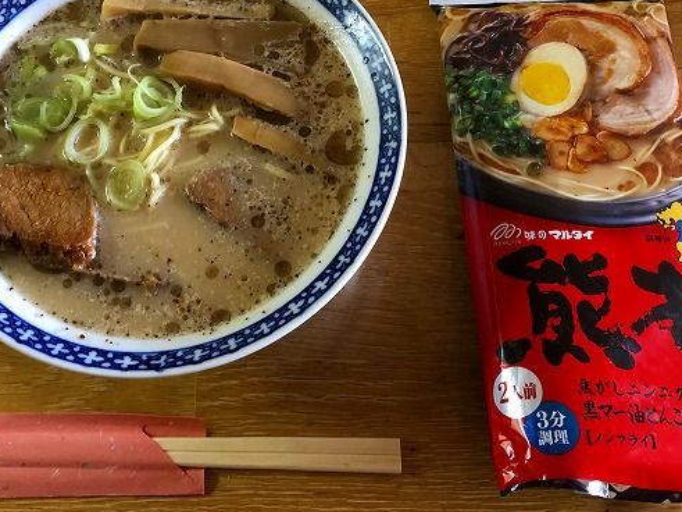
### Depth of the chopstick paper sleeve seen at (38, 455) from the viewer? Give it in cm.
42.2 centimeters

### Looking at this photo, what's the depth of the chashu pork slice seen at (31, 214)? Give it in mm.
441 millimeters

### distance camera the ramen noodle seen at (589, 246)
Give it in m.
0.442 meters

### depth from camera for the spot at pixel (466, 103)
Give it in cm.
47.6 centimeters

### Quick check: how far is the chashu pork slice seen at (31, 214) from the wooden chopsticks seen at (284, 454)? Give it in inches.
5.7 inches

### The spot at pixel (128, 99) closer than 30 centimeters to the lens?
no

